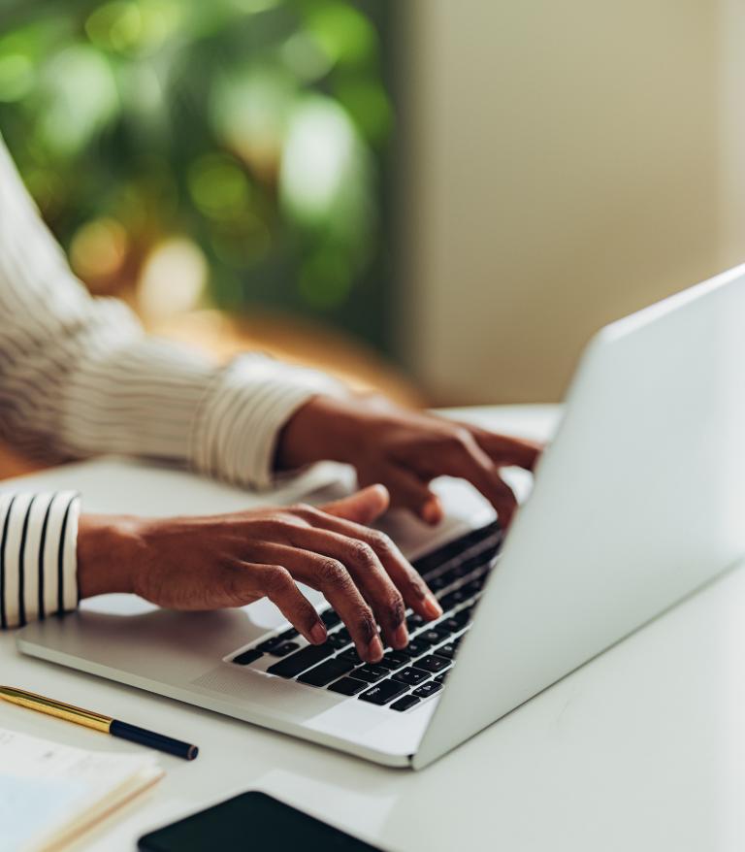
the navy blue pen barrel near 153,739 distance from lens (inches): 37.3
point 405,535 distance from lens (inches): 49.7
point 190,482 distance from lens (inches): 55.8
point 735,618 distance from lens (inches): 43.8
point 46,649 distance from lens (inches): 41.4
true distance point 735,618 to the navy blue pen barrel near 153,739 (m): 0.380
